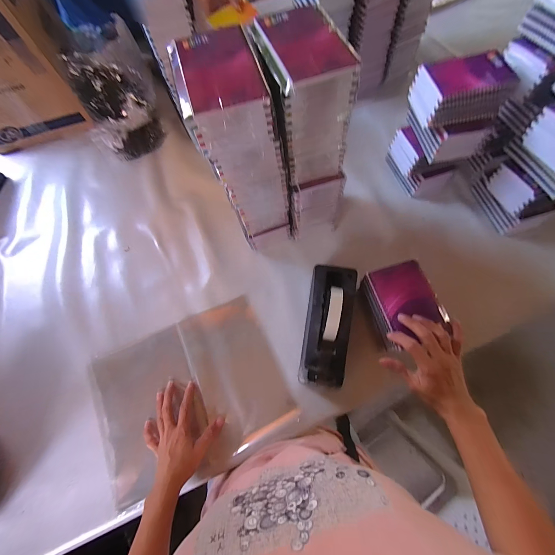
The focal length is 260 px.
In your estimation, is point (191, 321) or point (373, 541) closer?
point (373, 541)

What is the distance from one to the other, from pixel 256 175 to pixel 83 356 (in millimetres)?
475

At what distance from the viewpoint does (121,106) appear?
23.52 inches

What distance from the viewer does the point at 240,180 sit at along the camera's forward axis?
367mm

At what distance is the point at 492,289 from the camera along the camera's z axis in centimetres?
59.9

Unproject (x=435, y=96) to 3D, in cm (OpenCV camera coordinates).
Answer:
(25.4, -29.1, 41.6)

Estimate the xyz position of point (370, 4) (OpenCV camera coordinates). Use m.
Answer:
(0.195, -0.571, 0.542)

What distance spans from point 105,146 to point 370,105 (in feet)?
2.333

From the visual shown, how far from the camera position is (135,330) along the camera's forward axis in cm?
52.1

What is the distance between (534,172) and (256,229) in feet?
1.668

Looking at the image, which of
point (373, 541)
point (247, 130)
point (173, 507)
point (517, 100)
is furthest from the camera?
point (517, 100)

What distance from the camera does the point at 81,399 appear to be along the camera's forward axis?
47.9cm

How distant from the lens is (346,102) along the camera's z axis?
0.317 meters

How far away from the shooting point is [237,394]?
19.02 inches

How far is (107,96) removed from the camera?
1.900 feet

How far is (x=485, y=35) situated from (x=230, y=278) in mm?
1073

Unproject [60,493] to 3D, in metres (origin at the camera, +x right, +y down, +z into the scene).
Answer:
(-0.369, 0.368, 0.441)

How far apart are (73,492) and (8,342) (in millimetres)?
314

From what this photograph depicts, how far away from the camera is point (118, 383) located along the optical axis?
0.484 meters

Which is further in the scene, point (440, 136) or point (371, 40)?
point (371, 40)

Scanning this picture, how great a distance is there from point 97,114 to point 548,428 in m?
2.039

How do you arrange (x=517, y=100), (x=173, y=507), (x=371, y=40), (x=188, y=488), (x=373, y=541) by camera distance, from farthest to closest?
(x=371, y=40)
(x=517, y=100)
(x=188, y=488)
(x=173, y=507)
(x=373, y=541)

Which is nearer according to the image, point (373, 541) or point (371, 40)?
point (373, 541)
